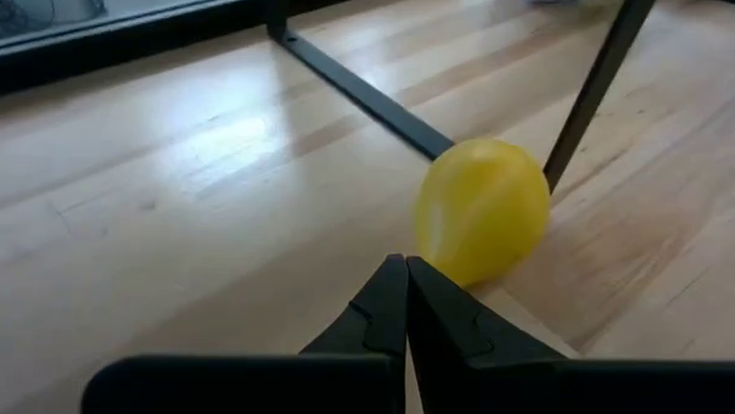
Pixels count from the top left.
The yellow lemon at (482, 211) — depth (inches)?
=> 4.6 in
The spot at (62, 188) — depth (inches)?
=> 6.5 in
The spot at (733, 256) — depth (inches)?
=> 6.0 in
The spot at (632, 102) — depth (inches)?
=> 9.0 in
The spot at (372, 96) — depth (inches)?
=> 8.6 in
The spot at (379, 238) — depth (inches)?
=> 6.0 in
